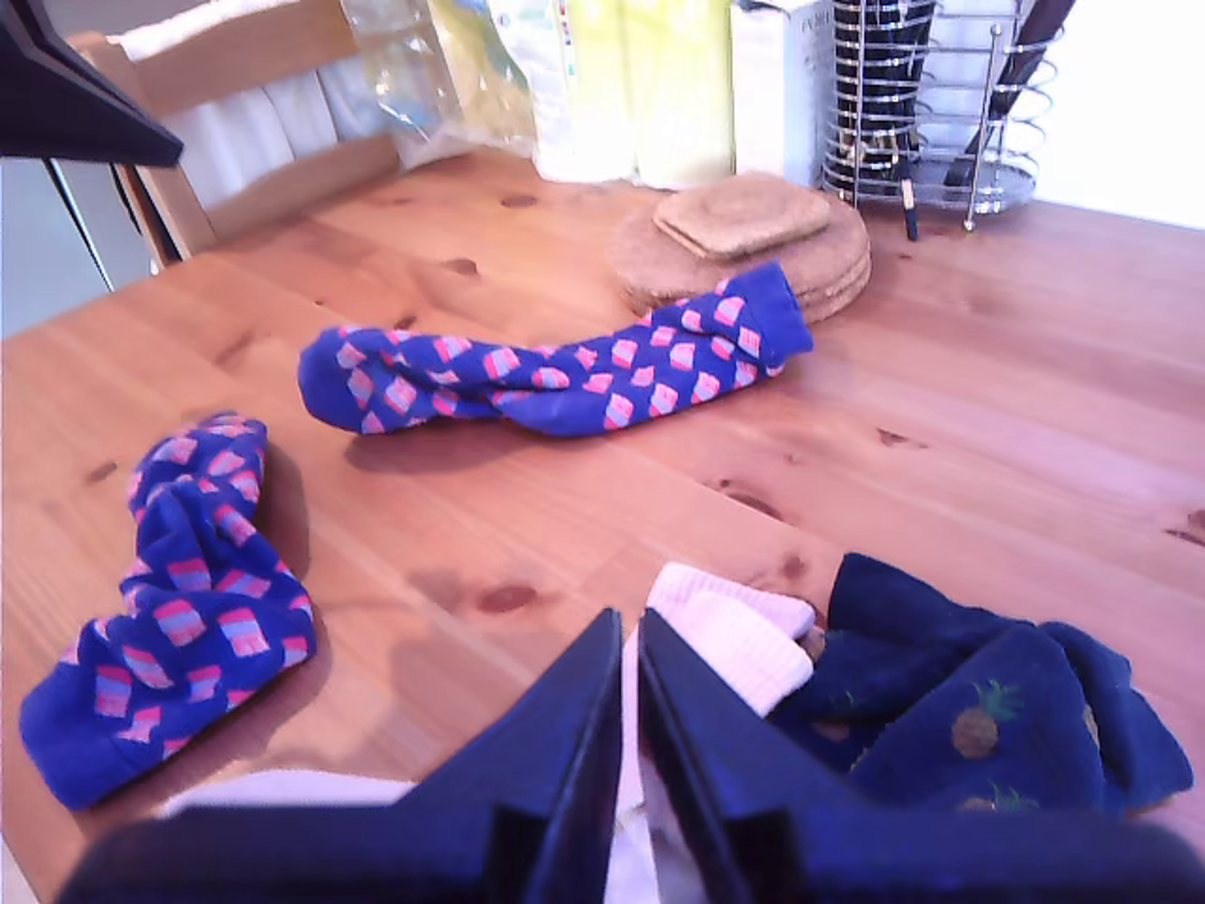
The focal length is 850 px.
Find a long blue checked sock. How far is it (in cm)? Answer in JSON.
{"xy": [369, 381], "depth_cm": 48.4}
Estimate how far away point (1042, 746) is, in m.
0.264
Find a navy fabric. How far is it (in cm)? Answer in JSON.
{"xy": [947, 705], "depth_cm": 28.4}
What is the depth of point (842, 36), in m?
0.615
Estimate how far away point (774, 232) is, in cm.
56.7
